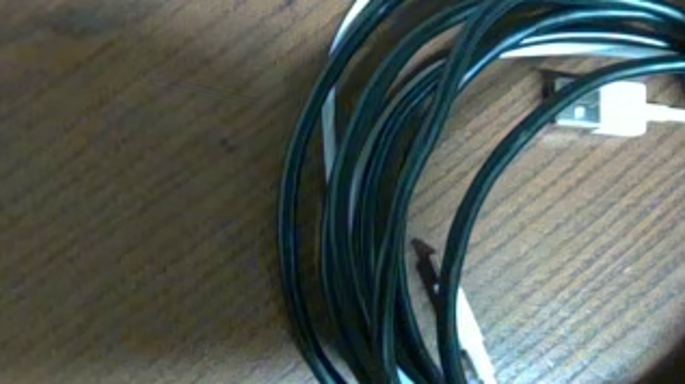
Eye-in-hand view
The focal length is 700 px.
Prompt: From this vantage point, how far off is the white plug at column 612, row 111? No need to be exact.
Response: 18 cm

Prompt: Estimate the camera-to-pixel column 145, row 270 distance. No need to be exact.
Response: 17 cm

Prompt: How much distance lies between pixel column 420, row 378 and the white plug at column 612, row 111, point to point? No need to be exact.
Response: 9 cm

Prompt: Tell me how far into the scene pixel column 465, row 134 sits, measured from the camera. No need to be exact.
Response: 18 cm

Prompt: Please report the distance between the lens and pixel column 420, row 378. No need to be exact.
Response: 16 cm

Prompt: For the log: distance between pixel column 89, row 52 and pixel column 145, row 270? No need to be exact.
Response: 5 cm

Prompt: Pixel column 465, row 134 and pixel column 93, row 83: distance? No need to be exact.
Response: 9 cm

